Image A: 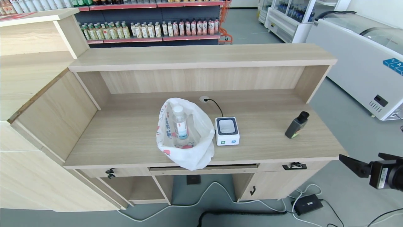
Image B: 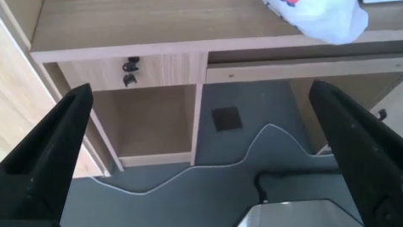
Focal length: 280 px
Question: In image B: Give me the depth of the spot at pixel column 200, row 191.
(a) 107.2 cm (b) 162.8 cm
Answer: a

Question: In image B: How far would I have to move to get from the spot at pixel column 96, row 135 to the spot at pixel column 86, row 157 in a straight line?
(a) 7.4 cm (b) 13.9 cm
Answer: a

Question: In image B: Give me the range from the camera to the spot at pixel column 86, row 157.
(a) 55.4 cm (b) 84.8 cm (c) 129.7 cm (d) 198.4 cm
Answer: b

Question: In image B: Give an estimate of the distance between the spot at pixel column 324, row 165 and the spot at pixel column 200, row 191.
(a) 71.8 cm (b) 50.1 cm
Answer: b

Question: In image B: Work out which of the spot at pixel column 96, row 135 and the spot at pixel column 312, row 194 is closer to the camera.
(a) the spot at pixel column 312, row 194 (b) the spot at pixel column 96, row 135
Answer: b

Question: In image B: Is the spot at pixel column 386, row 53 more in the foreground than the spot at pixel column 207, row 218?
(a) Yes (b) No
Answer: a

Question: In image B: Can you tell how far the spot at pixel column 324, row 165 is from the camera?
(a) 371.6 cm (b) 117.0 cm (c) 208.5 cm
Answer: b

